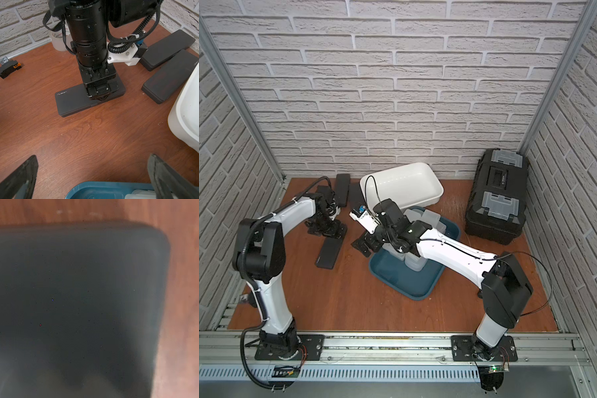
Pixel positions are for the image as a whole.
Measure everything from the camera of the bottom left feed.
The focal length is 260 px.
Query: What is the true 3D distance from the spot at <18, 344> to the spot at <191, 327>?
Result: 2.9 inches.
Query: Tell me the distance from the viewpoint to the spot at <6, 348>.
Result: 3.7 inches.
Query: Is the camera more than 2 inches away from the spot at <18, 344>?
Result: Yes.
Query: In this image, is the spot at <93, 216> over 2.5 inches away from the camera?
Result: Yes.
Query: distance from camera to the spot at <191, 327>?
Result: 5.0 inches.
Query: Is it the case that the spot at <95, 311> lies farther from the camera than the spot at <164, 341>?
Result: No.
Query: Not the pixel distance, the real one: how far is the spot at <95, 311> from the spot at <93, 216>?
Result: 1.3 inches.
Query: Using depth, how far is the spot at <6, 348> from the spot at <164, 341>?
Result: 2.7 inches.
